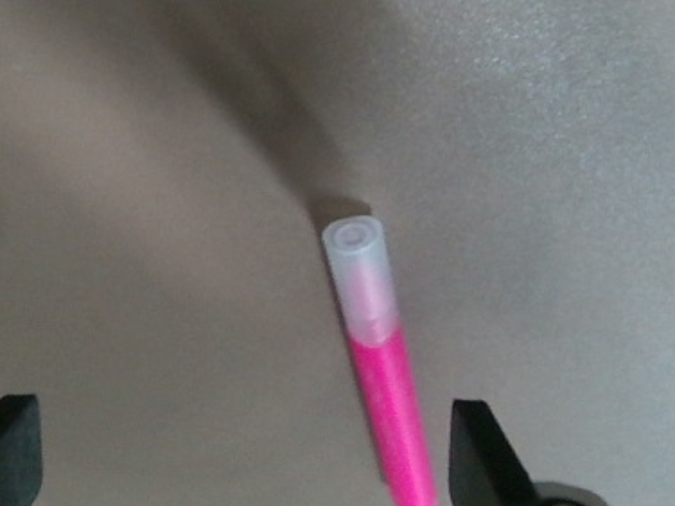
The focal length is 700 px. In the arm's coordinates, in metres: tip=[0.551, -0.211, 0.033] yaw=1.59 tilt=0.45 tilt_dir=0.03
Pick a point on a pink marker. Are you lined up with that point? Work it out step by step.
Pink marker: pixel (383, 384)
Where the gripper would land: (252, 308)
Error right in the image ≈ 0.039 m
Error up in the image ≈ -0.024 m
Image right, in the arm's axes = (cos(yaw), sin(yaw)) = (cos(1.59), sin(1.59)) = (-0.019, 1.000)
Image up, in the arm's axes = (-sin(yaw), cos(yaw)) = (-1.000, -0.019)
Move = error right × image right + error up × image up = 0.039 × (-0.019, 1.000) + (-0.024) × (-1.000, -0.019) = (0.023, 0.039) m
New position = tip + move = (0.551, -0.211) + (0.023, 0.039) = (0.574, -0.172) m
Distance to move = √(0.023² + 0.039²) = 0.045 m
Lined up (within 0.02 m)? 0.045 ≥ 0.02, so no
